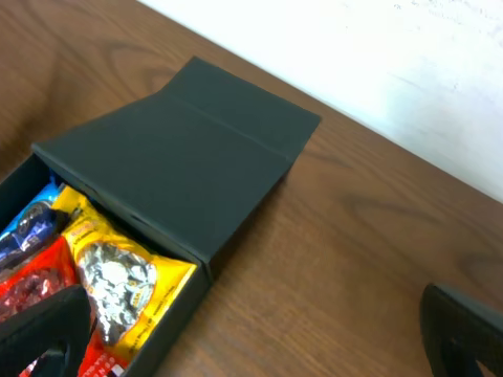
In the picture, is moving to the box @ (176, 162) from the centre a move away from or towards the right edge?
Away from.

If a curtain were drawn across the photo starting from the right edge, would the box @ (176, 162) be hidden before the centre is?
No.

